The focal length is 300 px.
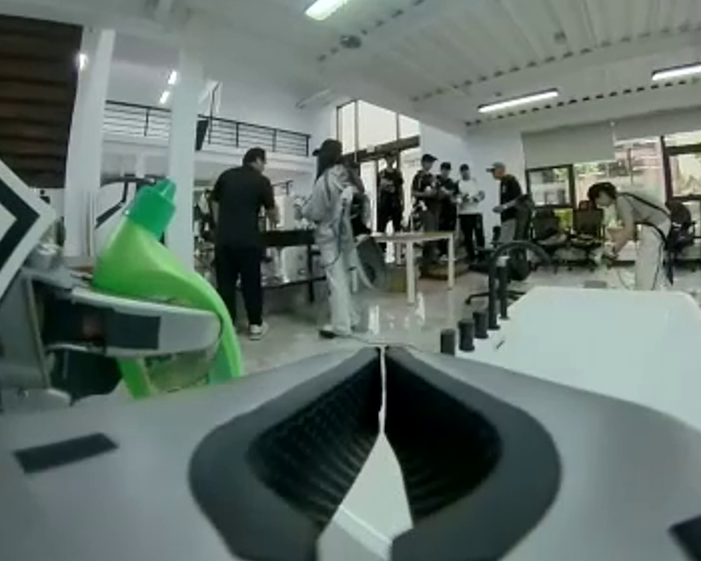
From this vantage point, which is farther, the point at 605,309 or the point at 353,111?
the point at 353,111

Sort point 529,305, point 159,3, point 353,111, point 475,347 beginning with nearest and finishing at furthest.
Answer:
point 475,347, point 529,305, point 159,3, point 353,111

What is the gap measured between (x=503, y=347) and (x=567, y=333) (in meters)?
0.24

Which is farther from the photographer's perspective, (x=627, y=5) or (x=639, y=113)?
(x=639, y=113)

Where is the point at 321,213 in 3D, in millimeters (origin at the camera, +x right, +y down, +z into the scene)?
(-230, -510, 2301)

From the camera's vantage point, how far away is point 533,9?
5.803 feet

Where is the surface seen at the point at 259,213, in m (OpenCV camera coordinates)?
(-0.752, -0.525, 2.399)

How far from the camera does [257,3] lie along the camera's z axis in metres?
1.94

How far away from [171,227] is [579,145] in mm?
5697

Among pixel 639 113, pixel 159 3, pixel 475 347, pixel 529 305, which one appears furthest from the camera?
pixel 639 113

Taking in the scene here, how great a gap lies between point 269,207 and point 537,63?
372.2cm

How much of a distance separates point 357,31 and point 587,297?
10.203 ft

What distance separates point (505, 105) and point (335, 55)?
250.1 cm

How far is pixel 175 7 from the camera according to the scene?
6.104 feet

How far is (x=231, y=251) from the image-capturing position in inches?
92.90

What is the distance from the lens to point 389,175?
15.265 feet

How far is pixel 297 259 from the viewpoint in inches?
129.53

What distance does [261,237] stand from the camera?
2.44m

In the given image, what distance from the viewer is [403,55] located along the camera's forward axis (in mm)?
2840

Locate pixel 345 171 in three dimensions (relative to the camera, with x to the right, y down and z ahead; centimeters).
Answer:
(-4.8, -84.0, 224.3)

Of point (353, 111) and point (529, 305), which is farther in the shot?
point (353, 111)

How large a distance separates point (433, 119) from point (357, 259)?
3474 millimetres

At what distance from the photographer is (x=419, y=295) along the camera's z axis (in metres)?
3.78
